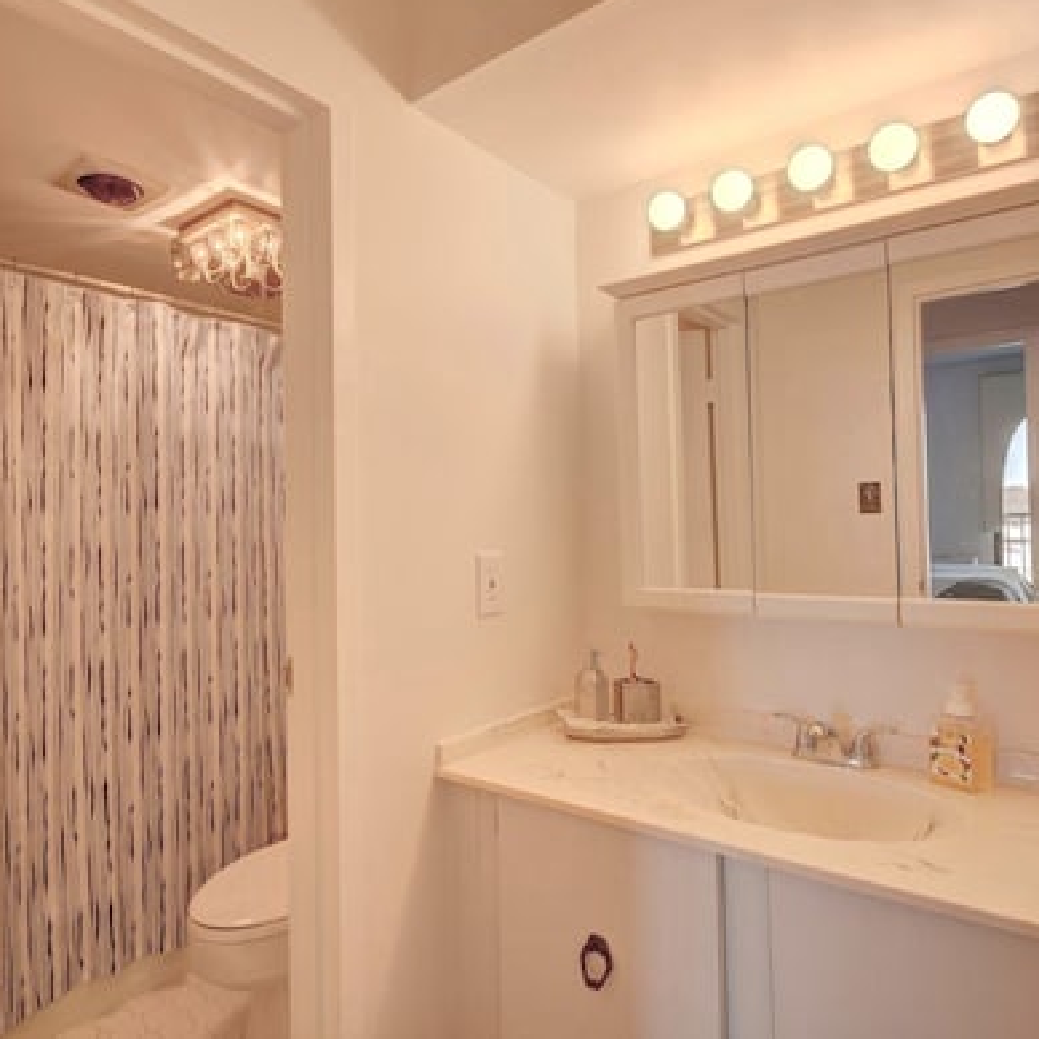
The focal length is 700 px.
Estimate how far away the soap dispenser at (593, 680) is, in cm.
157.8
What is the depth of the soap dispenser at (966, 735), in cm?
118.8
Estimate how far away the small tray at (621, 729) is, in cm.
147.2
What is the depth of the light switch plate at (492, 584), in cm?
146.9
